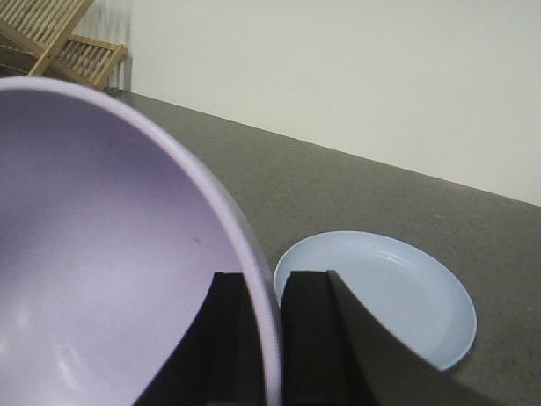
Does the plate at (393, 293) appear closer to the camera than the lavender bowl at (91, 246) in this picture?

No

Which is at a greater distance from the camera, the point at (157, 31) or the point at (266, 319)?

The point at (157, 31)

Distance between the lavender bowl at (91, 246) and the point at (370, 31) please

Roughly 75.8 cm

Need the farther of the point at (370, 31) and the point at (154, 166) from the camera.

The point at (370, 31)

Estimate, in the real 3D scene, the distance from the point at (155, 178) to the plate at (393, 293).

Roughly 44.2 cm

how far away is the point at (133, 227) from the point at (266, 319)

Roughly 7.9 cm

